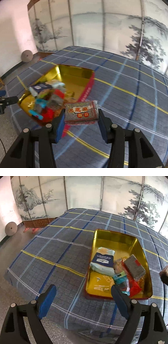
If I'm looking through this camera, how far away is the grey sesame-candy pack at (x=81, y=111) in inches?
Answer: Roughly 4.1 inches.
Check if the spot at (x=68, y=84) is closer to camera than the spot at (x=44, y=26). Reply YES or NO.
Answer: YES
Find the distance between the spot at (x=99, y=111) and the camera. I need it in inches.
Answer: Close to 4.1 inches.
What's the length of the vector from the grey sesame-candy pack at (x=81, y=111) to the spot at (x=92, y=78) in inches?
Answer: Straight line: 6.4 inches.
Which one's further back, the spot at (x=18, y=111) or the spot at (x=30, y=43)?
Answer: It would be the spot at (x=30, y=43).
